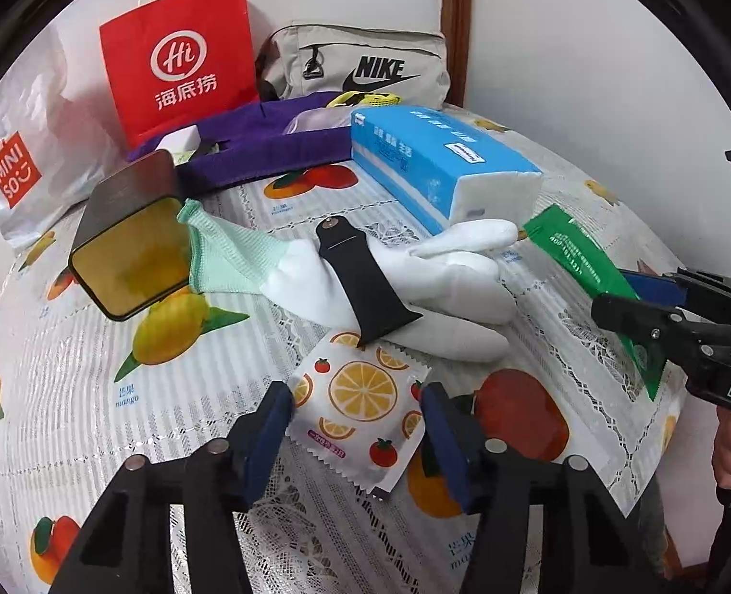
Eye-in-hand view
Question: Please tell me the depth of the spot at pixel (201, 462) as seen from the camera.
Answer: 6 cm

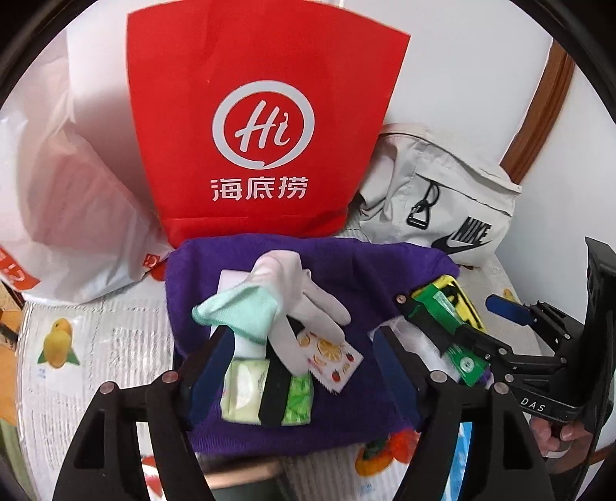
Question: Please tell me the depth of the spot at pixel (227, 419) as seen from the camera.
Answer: 15 cm

